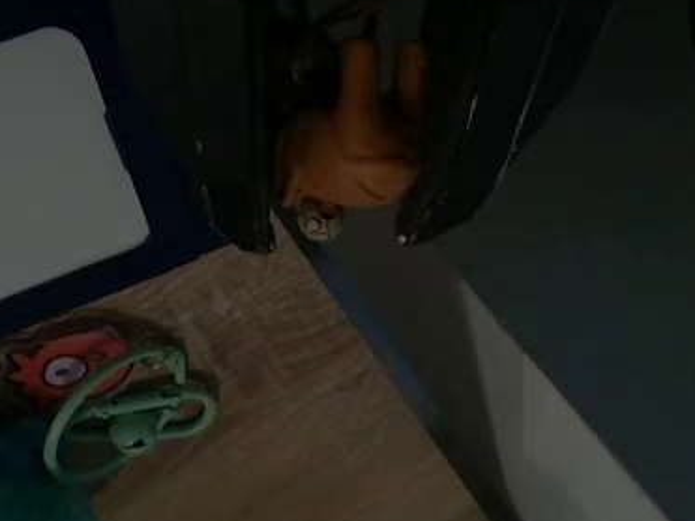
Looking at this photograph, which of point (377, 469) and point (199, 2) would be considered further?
point (377, 469)

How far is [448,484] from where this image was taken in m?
0.33

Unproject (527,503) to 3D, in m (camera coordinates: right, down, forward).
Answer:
(0.100, 0.137, 0.418)

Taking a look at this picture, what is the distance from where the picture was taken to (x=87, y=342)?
17.3 cm

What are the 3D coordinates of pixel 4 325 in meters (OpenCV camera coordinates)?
(-0.076, 0.014, 0.155)

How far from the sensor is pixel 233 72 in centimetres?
7.1

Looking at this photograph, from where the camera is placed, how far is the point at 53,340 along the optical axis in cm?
16.8

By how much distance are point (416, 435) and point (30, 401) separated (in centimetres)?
15.2

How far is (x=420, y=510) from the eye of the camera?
338 millimetres

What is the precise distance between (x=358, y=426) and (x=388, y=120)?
0.584 ft

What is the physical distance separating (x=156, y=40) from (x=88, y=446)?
152 millimetres

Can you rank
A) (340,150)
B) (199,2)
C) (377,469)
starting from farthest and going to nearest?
(377,469) > (340,150) > (199,2)

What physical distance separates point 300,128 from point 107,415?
0.12 metres

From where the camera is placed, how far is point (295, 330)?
203 millimetres

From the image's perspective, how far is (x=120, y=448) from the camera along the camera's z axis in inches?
7.65

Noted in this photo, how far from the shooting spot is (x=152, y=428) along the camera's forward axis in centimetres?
19.4

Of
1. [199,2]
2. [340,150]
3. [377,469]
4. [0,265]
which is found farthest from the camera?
[377,469]

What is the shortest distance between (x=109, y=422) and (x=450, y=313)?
0.26 metres

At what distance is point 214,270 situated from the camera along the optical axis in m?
0.17

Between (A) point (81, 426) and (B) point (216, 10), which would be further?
(A) point (81, 426)

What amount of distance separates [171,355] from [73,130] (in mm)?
71

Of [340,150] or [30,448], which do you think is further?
[30,448]

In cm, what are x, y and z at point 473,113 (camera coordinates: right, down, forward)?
(1.3, -1.5, 8.0)
